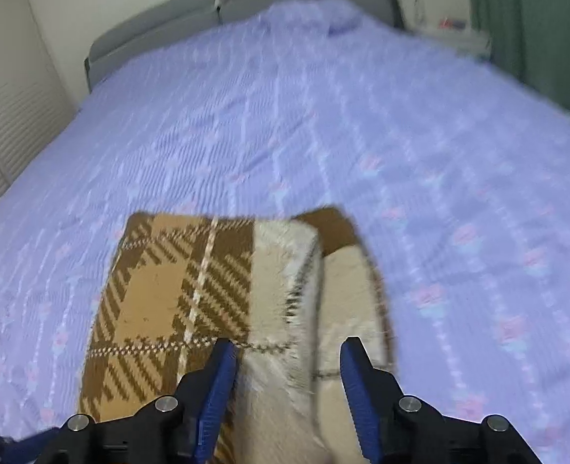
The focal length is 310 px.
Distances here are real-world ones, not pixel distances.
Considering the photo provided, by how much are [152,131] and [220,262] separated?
490 mm

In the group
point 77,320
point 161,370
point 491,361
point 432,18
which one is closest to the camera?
point 161,370

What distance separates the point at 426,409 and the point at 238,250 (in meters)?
0.15

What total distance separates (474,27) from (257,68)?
173.5 cm

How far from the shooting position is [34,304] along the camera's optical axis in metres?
0.30

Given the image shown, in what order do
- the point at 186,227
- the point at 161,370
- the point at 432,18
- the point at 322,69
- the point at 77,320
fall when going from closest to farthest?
1. the point at 161,370
2. the point at 186,227
3. the point at 77,320
4. the point at 322,69
5. the point at 432,18

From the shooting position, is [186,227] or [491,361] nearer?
[491,361]

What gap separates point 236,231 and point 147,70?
4.575 ft

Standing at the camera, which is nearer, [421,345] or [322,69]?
[421,345]

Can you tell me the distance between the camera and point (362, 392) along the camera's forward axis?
3.17 inches

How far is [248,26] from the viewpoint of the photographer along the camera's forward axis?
1182 millimetres

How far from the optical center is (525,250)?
8.10 inches

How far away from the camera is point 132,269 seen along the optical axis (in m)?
0.20

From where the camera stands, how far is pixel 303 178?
1.085ft

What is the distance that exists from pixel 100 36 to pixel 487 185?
221.6cm

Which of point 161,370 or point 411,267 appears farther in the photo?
point 411,267

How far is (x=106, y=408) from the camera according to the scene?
0.12 metres

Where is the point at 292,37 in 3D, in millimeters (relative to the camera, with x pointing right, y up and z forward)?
(24, 679, 923)

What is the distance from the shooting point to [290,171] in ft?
1.13

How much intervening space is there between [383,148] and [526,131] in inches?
9.13

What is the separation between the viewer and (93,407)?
12.5 centimetres

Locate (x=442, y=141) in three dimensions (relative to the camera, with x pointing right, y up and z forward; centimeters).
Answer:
(19.0, 11.5, 33.1)

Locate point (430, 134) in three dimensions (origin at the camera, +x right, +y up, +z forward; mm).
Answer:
(181, 127, 345)
